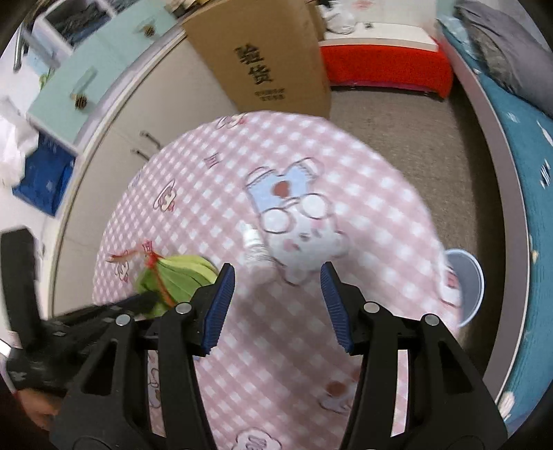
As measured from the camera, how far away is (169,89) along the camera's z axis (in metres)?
0.65

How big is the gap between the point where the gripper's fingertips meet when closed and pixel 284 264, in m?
0.07

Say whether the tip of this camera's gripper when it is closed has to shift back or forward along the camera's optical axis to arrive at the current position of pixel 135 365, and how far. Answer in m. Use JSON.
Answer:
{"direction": "back", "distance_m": 0.081}

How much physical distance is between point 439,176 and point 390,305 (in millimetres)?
983

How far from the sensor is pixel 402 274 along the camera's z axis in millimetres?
154

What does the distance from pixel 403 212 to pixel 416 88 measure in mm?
1279

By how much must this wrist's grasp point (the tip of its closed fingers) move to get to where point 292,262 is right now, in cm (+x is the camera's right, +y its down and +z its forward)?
(1.2, 0.9, 6.4)

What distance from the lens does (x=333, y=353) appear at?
0.15 metres

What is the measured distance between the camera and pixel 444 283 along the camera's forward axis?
0.14 metres

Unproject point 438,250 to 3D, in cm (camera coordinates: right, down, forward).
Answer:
(14.1, 3.3, 14.8)

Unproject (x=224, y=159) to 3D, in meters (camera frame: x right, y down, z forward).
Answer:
(-0.073, -0.073, 0.274)

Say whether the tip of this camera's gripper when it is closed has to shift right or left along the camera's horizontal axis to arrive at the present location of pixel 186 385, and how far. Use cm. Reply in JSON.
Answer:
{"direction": "left", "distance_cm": 2.7}

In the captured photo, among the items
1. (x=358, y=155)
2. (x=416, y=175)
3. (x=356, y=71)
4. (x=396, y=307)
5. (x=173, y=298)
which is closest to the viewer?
(x=396, y=307)

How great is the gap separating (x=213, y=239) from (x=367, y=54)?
1203 millimetres

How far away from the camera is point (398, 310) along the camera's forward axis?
0.14 meters

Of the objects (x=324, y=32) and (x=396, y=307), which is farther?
(x=324, y=32)

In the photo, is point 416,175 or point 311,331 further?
point 416,175

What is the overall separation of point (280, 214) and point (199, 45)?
91.6cm

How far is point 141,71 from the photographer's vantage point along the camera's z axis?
0.56 metres

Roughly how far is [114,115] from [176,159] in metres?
0.45

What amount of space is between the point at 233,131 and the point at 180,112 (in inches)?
24.83

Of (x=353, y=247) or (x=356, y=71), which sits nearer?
(x=353, y=247)

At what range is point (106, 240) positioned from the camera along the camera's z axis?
0.33 m

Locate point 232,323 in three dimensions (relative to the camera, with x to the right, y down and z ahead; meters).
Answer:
(-0.046, 0.110, 0.190)

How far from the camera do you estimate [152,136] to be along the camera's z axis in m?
0.64

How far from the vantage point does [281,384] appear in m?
0.15

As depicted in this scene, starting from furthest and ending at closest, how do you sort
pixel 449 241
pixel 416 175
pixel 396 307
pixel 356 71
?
1. pixel 356 71
2. pixel 416 175
3. pixel 449 241
4. pixel 396 307
